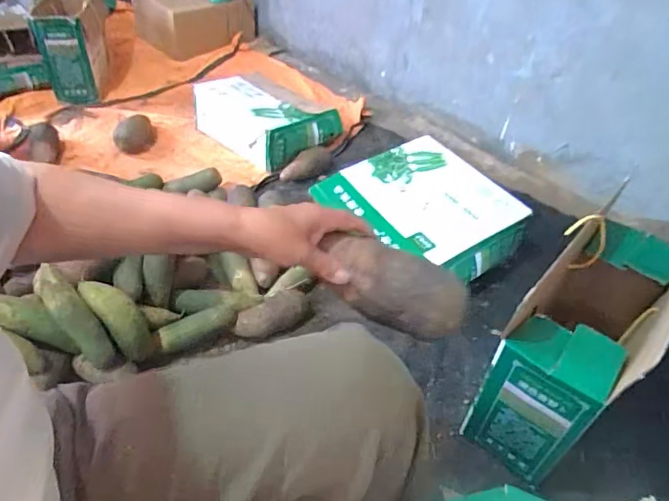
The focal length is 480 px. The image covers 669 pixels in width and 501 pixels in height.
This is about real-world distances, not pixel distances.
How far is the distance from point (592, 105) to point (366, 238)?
38.01 inches

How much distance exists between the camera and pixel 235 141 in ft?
4.292

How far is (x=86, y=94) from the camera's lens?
1.378 meters

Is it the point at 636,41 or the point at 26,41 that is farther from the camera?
the point at 26,41

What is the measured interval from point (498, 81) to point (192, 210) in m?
1.132

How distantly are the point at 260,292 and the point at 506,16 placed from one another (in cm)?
89.1

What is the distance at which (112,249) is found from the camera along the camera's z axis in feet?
1.338

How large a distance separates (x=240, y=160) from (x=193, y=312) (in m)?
0.555

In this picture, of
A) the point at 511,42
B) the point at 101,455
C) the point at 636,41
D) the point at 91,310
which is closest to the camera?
the point at 101,455

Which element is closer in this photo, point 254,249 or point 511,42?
point 254,249

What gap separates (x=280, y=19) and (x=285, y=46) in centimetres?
10.3

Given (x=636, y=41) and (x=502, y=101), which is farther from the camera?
(x=502, y=101)

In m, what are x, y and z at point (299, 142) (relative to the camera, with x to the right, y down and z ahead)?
(-0.095, -0.286, 1.281)

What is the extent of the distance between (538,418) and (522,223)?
44.8cm

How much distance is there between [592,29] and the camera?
1.092 meters

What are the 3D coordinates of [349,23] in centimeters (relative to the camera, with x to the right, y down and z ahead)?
(4.7, -71.8, 153.6)

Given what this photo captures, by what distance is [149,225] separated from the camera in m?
0.407

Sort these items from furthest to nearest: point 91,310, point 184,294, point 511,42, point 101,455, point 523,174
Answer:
point 523,174 > point 511,42 > point 184,294 > point 91,310 > point 101,455

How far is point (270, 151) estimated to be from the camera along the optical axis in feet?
4.143

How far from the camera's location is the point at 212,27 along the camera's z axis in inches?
66.79

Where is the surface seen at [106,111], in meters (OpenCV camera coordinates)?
(-0.676, -0.414, 1.398)

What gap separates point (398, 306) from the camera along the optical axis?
45.3cm

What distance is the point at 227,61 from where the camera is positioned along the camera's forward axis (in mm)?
1675
